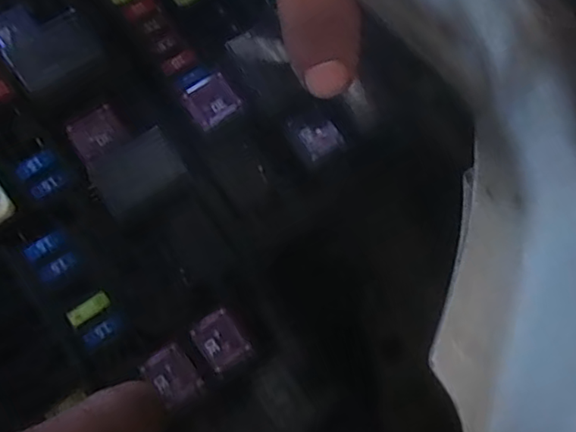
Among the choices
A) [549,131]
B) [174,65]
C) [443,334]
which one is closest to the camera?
[443,334]

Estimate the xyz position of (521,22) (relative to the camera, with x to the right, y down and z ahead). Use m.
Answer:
(0.066, -0.054, 0.162)

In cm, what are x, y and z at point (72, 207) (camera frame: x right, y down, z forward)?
(-6.1, -0.2, 16.2)

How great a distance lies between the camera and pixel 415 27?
20.2 centimetres

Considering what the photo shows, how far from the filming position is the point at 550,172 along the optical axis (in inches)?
5.68

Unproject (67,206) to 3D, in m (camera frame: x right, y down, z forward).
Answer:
(-0.062, -0.003, 0.162)

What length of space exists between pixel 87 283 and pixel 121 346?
20mm

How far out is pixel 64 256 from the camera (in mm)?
159

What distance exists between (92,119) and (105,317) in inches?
2.20

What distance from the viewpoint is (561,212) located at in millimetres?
131

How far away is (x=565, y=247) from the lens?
124 mm

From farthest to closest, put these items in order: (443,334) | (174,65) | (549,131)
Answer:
(174,65)
(549,131)
(443,334)

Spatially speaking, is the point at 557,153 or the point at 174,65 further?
the point at 174,65

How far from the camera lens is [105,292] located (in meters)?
0.159

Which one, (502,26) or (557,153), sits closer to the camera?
(557,153)

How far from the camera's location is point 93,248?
0.527 ft

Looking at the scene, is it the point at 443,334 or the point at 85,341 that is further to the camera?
the point at 85,341

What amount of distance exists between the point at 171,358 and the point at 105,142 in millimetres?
63

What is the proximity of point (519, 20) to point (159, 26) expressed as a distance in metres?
0.106

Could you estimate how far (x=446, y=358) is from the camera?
0.416ft

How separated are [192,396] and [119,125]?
0.078m

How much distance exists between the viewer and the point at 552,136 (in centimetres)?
15.0
